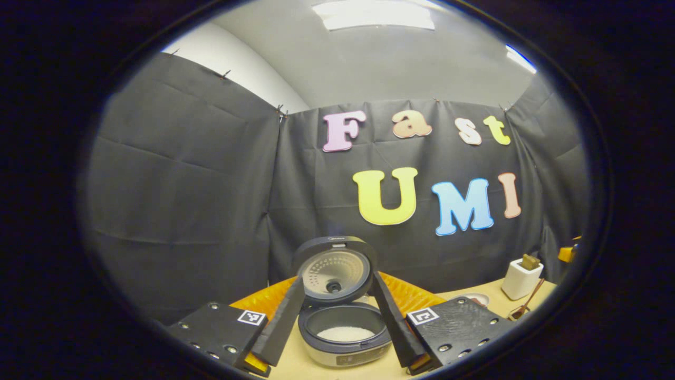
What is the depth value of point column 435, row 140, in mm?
850mm.
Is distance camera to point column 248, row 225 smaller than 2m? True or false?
True.
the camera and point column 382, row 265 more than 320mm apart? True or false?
True.
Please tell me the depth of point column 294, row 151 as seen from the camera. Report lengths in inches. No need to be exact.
42in.
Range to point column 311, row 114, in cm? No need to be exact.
115cm.
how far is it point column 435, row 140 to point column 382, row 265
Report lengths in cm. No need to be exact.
86cm.
